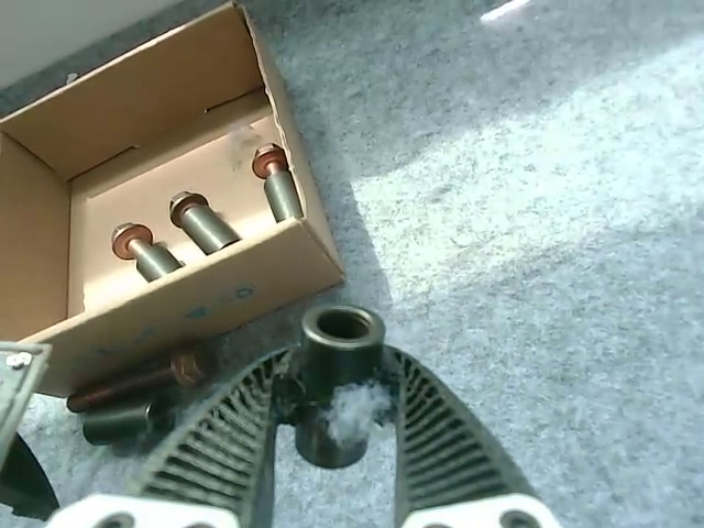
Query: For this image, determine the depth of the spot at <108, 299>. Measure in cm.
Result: Approx. 26.0 cm.
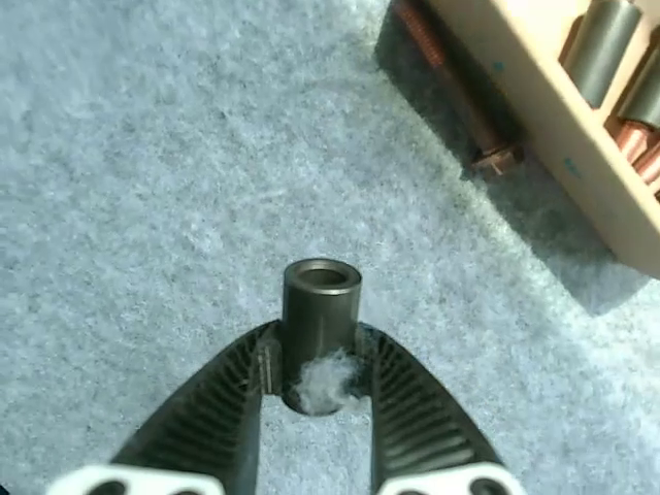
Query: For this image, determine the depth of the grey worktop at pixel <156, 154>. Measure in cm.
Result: Approx. 18.1 cm.
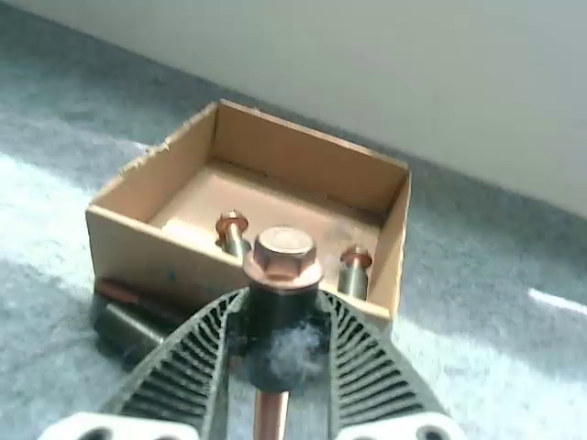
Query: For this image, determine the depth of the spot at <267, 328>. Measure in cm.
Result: Approx. 10.7 cm.
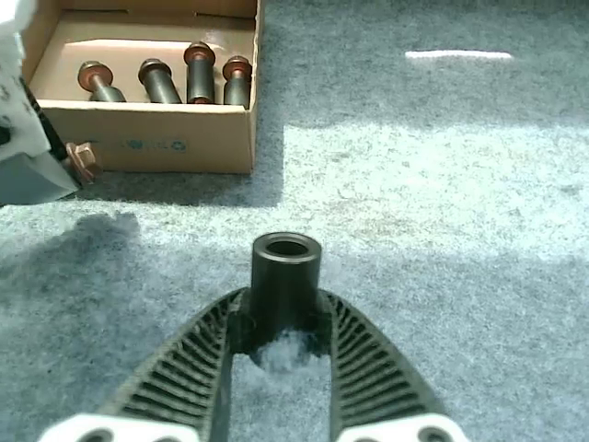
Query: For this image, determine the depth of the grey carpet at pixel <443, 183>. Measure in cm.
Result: Approx. 25.2 cm.
